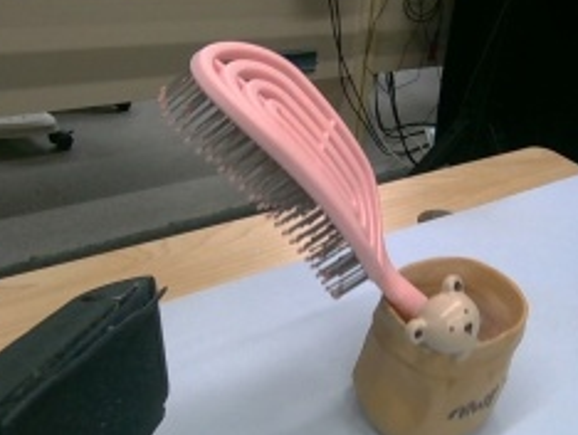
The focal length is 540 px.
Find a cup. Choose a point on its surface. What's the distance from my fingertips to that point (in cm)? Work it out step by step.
Where the fingertips would meet: pixel (414, 297), depth ≈ 11.4 cm
Cup: pixel (428, 391), depth ≈ 25.8 cm
Ahead = object depth - fingertip depth = 25.8 - 11.4 = 14.4 cm
Right of the fingertips ≈ 1.9 cm
Down from the fingertips ≈ 5.5 cm
Distance = √(ahead² + right² + down²) = √(14.4² + 1.9² + 5.5²) = 15.5 cm
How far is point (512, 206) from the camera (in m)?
0.516
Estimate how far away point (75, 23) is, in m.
1.152
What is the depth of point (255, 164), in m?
0.190
